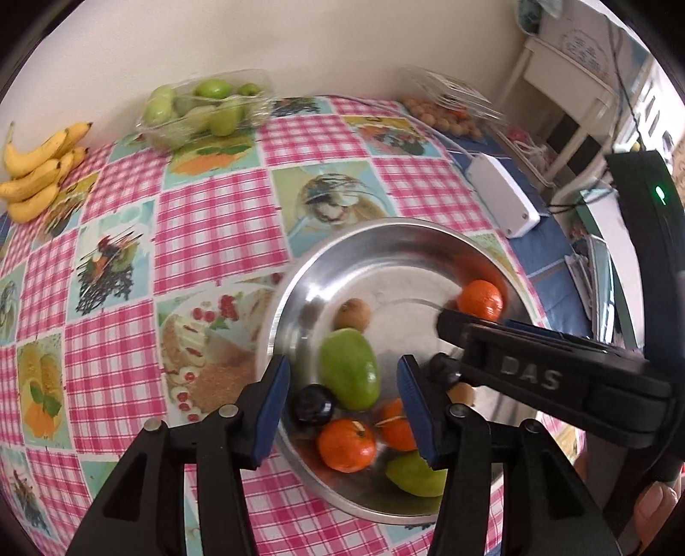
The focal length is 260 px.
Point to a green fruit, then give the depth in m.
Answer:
[349, 370], 0.156 m

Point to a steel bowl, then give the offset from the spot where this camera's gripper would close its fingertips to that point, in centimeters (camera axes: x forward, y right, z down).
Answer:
[385, 223], offset (7.5, 3.6, -9.2)

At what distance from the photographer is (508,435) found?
0.207 feet

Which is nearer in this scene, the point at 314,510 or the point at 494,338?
the point at 494,338

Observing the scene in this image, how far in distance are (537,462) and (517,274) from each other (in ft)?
0.885

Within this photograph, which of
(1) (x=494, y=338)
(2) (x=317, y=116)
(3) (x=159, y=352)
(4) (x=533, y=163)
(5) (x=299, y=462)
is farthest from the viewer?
(4) (x=533, y=163)

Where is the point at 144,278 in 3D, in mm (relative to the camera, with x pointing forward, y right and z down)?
(186, -175, -14)

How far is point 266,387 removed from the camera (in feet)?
0.291

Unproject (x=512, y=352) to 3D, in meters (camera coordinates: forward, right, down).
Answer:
(0.079, 0.062, 0.021)

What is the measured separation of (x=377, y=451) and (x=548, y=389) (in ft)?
0.464

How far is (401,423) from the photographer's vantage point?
0.147 meters

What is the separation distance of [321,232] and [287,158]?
0.110m

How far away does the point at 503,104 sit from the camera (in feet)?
1.302

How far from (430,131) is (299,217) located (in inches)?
11.45

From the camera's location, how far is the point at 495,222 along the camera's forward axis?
289 mm

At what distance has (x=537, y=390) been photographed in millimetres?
61

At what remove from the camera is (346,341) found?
163mm

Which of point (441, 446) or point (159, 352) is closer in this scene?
point (441, 446)

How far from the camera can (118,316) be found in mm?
167
